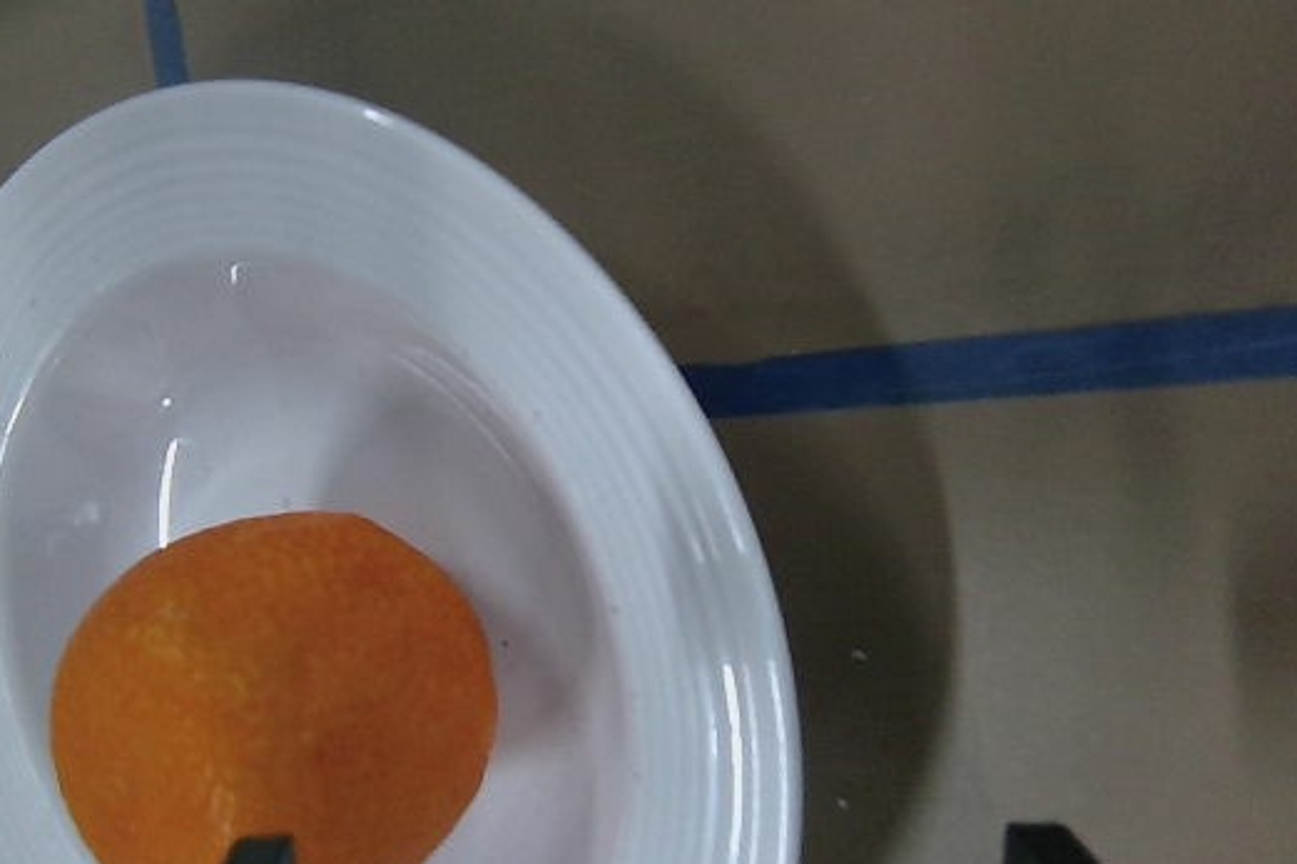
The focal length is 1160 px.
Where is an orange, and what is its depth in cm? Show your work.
Pixel: (285, 673)
Endpoints: (52, 721), (493, 713)
Apparent size = √((493 - 52)² + (721 - 713)²) = 441 px
Real size ≈ 7.3 cm
Depth = focal length × real size / apparent size = 1160 × 7.3 / 441 = 19.2 cm
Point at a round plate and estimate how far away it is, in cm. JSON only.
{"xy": [250, 295], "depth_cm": 21.8}
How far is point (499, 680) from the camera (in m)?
0.227
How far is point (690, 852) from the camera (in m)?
0.178
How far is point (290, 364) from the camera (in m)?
0.225
